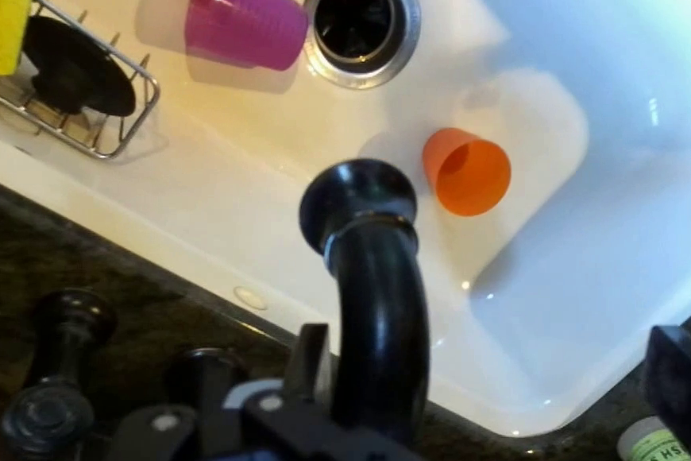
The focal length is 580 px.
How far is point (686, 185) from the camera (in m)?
0.57
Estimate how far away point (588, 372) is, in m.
0.58
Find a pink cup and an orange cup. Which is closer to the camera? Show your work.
Pink cup: at (247, 29), depth ≈ 46.0 cm
Orange cup: at (468, 172), depth ≈ 55.5 cm
Depths: 46.0 < 55.5
Answer: pink cup
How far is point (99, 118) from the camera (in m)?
0.42
